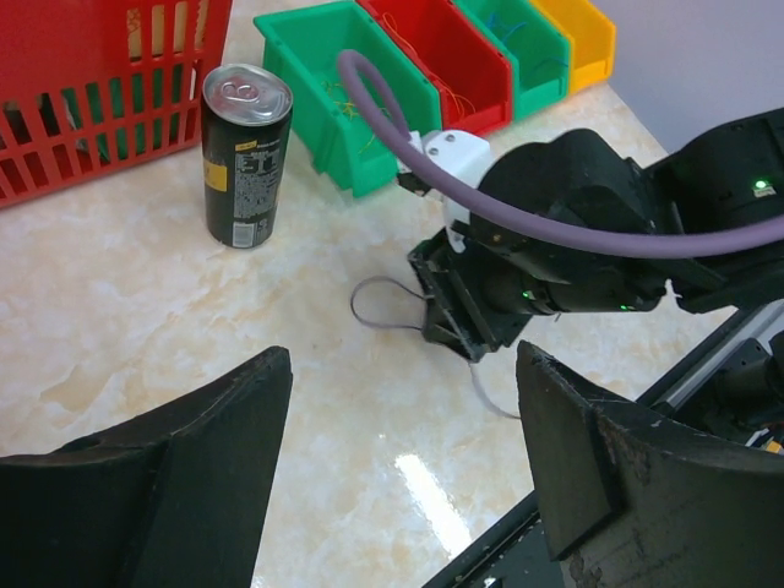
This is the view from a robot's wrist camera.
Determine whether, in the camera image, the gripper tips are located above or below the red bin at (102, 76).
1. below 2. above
1
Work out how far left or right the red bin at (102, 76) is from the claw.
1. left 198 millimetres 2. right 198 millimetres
1
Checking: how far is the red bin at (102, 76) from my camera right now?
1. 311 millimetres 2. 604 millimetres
1
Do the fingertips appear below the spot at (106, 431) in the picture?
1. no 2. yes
1
